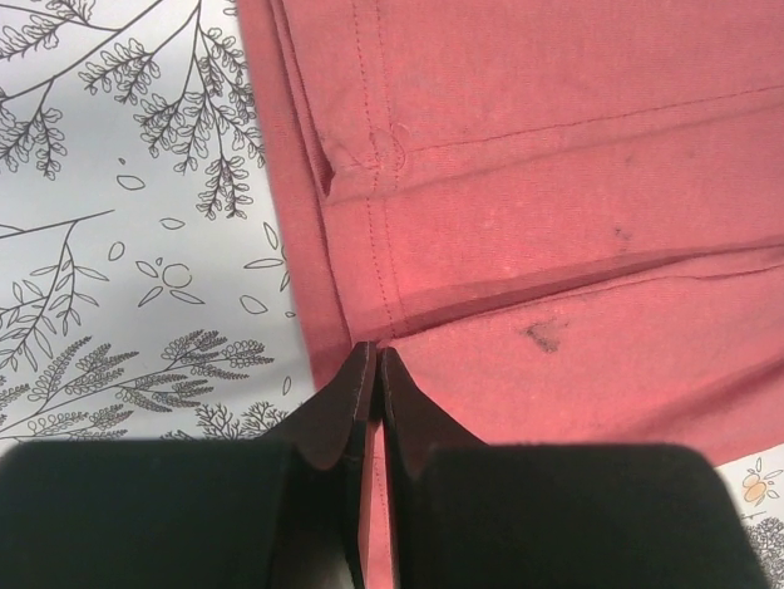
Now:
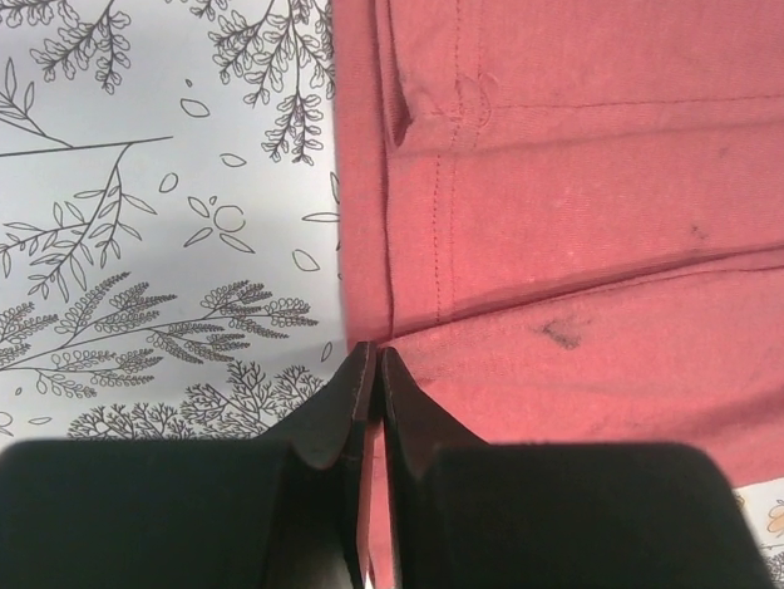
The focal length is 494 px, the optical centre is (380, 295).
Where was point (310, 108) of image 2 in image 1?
[236, 168]
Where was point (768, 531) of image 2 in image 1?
[746, 501]
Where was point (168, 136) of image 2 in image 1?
[110, 210]
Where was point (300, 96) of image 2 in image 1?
[225, 159]
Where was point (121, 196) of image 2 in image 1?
[73, 269]
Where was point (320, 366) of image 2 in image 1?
[283, 399]
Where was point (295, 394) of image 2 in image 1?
[263, 429]
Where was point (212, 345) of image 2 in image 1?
[178, 394]
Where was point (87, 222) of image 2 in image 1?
[45, 296]
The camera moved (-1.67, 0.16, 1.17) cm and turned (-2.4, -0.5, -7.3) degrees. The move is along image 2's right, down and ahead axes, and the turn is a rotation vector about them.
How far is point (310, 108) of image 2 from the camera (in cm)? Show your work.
Match in image 1: (236, 168)
Lens distortion: small
Corrected for the turn = (236, 168) rotated by (2.4, 0.5, 7.3) degrees = (258, 129)
Shift in x = 258 − 310 = -52 px
Pixels from centre = 258 − 380 = -122 px
Depth = (focal length × move right − pixels from centre × move ahead) ÷ shift = (494 × (-1.67) − (-122) × 1.17) ÷ (-52) = (-824.98 − (-142.74)) ÷ (-52) = -682.24 ÷ (-52) = 13.1 cm
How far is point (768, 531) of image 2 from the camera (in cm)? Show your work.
Match in image 1: (746, 501)
Lens distortion: small
Corrected for the turn = (746, 501) rotated by (2.4, 0.5, 7.3) degrees = (718, 523)
Shift in x = 718 − 768 = -50 px
Pixels from centre = 718 − 380 = 338 px
Depth = (focal length × move right − pixels from centre × move ahead) ÷ shift = (494 × (-1.67) − 338 × 1.17) ÷ (-50) = (-824.98 − 395.46) ÷ (-50) = -1220.44 ÷ (-50) = 24.4 cm
